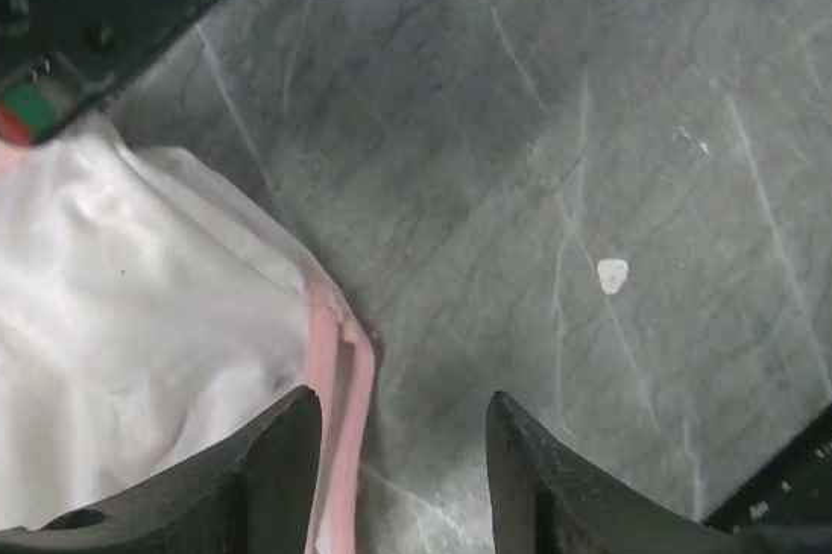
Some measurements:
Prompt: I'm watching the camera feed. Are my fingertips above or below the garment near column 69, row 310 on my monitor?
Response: Below

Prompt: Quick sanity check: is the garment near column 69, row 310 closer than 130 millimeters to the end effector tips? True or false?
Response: True

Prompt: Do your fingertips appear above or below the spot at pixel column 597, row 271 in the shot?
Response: Below

